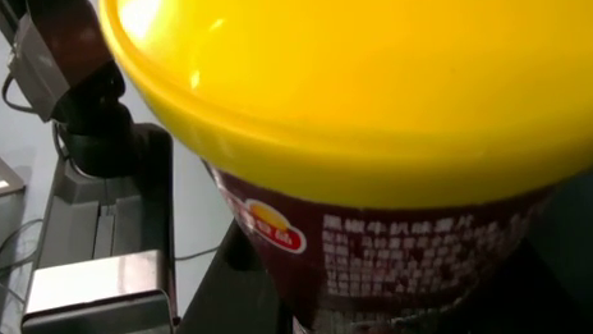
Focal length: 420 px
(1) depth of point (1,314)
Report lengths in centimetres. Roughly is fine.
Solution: 142
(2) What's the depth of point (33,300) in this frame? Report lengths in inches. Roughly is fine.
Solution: 18
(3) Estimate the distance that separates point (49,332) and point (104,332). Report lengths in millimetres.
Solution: 52
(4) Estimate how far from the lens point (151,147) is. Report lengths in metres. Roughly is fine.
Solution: 0.59
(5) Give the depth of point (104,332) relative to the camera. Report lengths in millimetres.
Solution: 460
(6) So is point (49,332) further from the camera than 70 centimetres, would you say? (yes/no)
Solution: no
